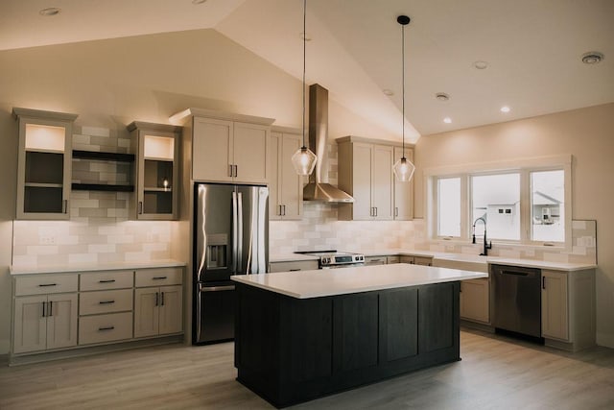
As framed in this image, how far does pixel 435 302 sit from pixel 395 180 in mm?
3192

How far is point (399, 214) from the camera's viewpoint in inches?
286

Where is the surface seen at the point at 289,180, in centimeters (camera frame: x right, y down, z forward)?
(-24, -32, 614)

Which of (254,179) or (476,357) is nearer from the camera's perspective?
(476,357)

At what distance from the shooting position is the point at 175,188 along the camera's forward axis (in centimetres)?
537

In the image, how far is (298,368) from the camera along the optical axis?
346 cm

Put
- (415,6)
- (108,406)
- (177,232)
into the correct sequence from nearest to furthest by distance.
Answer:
(108,406), (415,6), (177,232)

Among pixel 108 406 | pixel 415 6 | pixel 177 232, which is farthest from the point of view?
pixel 177 232

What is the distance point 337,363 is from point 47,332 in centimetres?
287

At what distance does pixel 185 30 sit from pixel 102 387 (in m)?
4.14

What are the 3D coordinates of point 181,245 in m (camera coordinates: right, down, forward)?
(-1.46, 0.47, 5.31)

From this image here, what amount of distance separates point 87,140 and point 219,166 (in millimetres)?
1474

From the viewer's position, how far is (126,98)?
532 centimetres

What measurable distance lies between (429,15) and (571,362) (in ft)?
12.3

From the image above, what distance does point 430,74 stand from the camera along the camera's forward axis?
555cm

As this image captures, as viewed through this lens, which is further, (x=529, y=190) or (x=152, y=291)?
(x=529, y=190)

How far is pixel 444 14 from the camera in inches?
175

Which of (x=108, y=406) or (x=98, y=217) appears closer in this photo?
(x=108, y=406)

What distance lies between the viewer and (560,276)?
16.3 ft

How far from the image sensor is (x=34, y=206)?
457 centimetres

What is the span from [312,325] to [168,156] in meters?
3.01

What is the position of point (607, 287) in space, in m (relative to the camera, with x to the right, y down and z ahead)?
(3.34, 0.92, 5.05)

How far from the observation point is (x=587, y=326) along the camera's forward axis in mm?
5062
